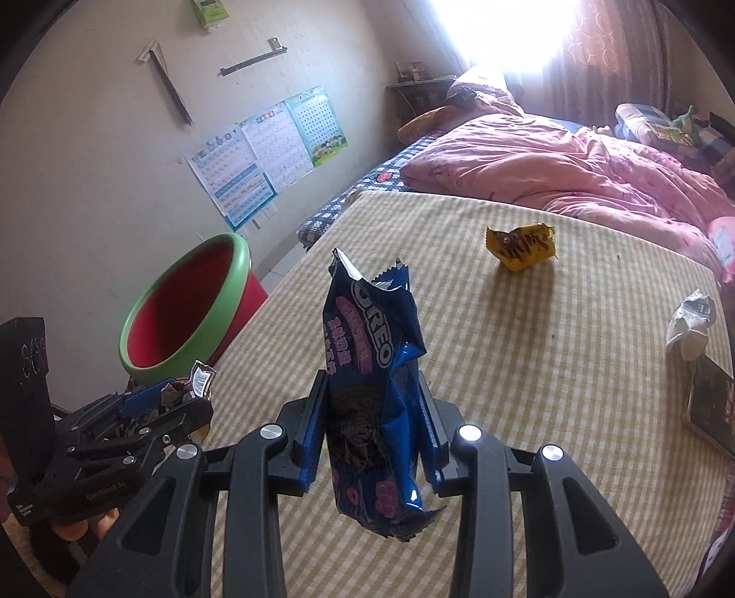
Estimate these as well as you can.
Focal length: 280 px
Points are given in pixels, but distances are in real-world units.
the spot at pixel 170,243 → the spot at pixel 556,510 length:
170.2 cm.
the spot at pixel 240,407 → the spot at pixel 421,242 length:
25.1 cm.
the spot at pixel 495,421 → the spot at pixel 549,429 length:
4.0 cm.
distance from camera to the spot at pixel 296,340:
26.3 cm.
